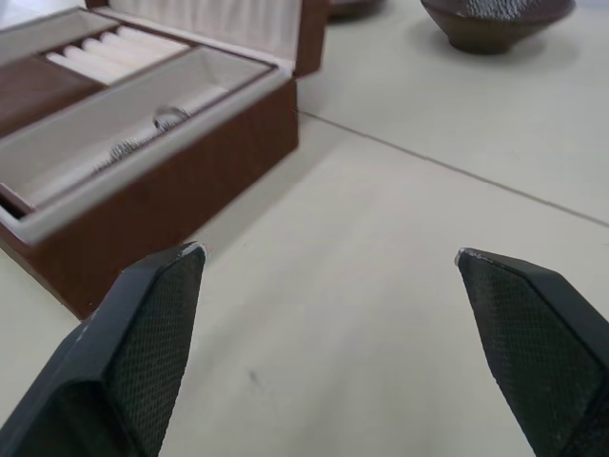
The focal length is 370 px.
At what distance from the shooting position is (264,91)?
212 mm

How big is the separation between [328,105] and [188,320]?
243mm

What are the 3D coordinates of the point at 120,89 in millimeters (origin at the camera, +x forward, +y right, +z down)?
(213, -106, -78)

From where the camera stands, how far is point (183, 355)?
0.268 ft

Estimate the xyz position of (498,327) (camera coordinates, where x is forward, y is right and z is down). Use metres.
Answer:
(0.083, 0.044, 0.023)

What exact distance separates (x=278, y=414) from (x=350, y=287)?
0.217 feet

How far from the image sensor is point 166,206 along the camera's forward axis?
7.25 inches

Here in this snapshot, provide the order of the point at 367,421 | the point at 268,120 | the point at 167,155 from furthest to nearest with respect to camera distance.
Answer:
the point at 268,120 > the point at 167,155 > the point at 367,421

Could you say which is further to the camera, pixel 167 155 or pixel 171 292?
pixel 167 155

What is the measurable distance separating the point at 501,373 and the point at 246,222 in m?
0.158

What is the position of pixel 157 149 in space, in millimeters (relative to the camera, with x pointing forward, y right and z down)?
(171, -67, -35)

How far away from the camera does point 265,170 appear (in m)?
0.241

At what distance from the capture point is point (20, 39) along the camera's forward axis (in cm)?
27.1

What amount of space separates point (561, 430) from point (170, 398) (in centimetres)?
7.2

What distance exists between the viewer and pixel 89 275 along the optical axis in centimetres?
16.1

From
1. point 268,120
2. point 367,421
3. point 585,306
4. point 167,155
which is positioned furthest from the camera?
point 268,120

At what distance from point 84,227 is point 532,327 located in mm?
157

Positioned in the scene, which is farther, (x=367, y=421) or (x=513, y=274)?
(x=367, y=421)

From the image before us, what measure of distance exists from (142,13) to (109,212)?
22.3 centimetres

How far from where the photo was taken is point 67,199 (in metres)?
0.144

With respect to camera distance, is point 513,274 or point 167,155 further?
point 167,155

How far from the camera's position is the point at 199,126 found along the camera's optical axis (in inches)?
7.29

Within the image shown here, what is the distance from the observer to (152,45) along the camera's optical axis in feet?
0.810
